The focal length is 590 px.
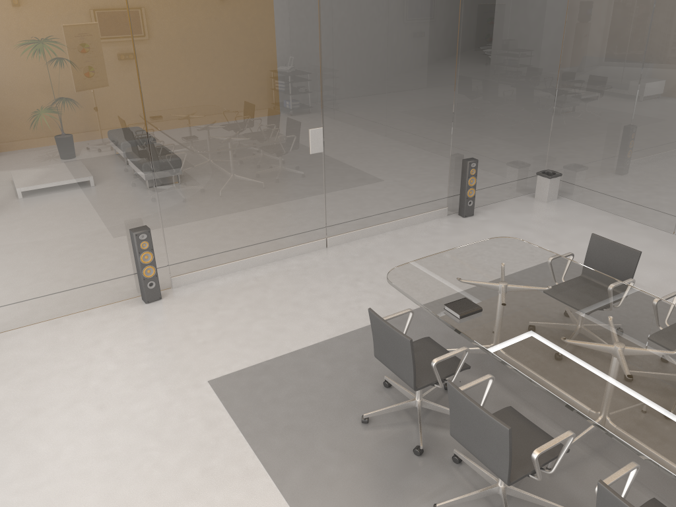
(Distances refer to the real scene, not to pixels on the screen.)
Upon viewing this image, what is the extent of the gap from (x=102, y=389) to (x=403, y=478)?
226 cm

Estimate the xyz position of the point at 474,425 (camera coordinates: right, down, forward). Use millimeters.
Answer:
(670, 845, 2877)

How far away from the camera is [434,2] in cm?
601

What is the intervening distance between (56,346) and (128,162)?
1623 mm

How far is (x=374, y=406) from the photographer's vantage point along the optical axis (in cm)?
400

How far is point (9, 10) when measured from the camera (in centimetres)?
419

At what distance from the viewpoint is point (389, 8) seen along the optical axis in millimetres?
5760

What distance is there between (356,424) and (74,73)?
3395mm

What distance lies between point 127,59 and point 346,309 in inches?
109

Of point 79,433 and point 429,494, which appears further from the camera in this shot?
point 79,433

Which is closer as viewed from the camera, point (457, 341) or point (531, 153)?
point (457, 341)

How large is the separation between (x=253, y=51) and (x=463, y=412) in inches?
146

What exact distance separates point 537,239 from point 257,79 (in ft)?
11.4

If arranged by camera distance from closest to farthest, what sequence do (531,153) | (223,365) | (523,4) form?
1. (223,365)
2. (523,4)
3. (531,153)

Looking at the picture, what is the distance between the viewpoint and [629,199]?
6921mm

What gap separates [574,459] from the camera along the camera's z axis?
3522 mm

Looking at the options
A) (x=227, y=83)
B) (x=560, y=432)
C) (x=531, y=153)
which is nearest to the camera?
(x=560, y=432)

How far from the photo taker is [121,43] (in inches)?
183

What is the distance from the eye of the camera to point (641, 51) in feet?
21.0

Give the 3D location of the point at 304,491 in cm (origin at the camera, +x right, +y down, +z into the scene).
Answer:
(-19, 136, 334)

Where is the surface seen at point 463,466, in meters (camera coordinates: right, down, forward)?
(0.75, 1.27, 3.49)

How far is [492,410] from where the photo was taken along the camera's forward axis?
394cm

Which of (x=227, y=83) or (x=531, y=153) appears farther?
(x=531, y=153)
